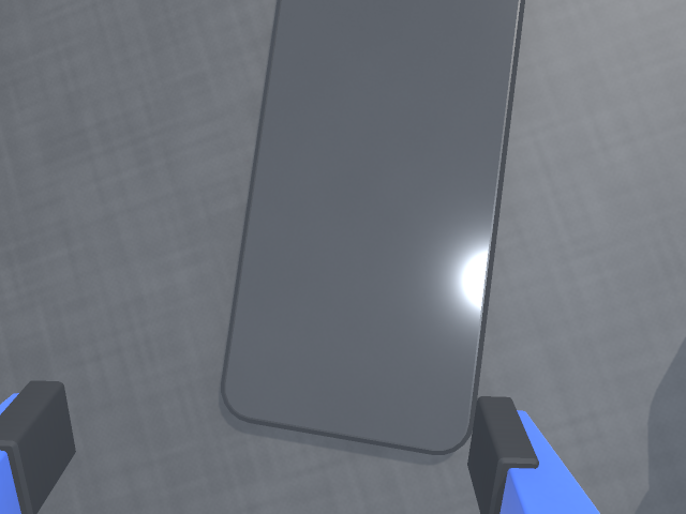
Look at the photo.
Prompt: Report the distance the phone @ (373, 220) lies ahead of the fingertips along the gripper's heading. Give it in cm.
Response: 7.6 cm from the fingertips.

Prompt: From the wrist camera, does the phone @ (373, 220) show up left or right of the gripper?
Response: Looks like right.

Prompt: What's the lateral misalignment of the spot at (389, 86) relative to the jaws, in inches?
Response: It's 0.9 in to the right.

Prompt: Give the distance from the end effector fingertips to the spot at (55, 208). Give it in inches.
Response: The fingertips are 5.0 in from the spot at (55, 208).

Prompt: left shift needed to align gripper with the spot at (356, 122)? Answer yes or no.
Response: no

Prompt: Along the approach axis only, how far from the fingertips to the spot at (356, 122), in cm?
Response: About 8.9 cm.

